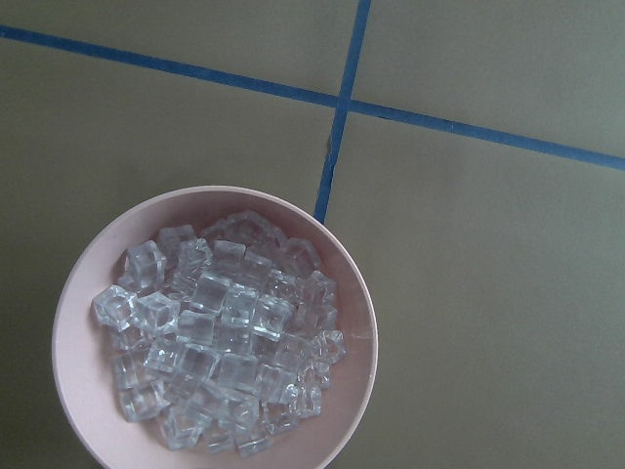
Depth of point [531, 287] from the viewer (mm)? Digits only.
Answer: 386
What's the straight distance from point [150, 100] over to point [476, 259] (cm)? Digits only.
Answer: 30.6
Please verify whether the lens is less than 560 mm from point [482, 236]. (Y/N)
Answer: Y
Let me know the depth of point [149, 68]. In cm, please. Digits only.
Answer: 38.0
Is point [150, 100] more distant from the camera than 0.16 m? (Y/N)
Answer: Y
